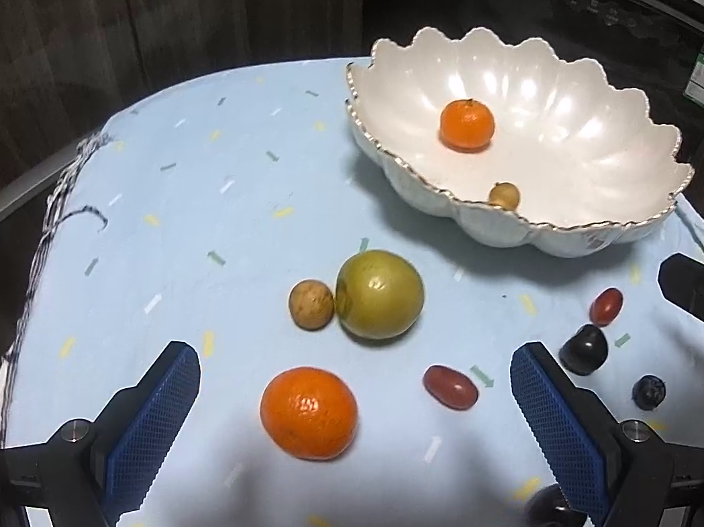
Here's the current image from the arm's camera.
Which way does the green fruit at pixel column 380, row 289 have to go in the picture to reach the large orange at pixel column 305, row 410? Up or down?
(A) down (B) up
A
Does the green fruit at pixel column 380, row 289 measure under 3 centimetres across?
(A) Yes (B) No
B
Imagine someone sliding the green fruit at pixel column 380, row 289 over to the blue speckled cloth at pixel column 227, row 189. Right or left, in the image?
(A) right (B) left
B
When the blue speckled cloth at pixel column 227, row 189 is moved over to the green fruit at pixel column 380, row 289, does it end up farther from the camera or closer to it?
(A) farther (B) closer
B
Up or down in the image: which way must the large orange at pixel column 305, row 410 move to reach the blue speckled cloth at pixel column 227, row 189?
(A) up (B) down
A
